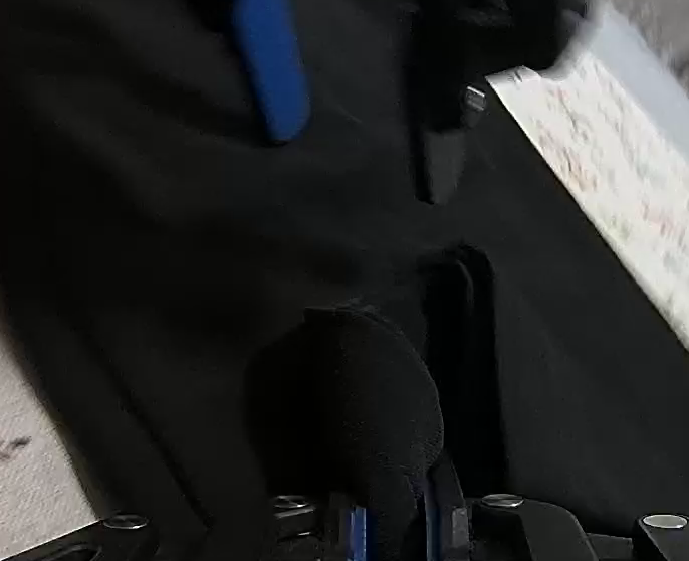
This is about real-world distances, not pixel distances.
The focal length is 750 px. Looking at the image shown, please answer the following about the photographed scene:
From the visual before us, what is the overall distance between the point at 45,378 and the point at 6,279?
0.107 ft

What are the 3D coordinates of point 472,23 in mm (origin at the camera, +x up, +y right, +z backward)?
(50, 24, -137)

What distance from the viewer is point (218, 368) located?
6.36 inches

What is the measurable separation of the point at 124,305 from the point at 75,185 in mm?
33

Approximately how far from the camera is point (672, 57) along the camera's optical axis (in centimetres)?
197.9

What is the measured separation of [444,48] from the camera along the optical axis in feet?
0.477

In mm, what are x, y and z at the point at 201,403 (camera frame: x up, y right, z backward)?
(-26, -31, -155)

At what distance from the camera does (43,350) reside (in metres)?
0.154

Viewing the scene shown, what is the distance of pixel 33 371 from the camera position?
0.154m

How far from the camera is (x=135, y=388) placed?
0.493 feet

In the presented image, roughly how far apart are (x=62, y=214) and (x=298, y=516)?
105 mm

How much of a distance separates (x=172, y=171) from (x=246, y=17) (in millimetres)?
44

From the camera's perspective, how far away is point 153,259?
16.7 cm

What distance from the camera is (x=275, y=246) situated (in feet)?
0.619

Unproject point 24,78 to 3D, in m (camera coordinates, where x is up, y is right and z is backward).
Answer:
(0.056, -0.091, -0.191)

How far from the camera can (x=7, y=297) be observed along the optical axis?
0.546 feet
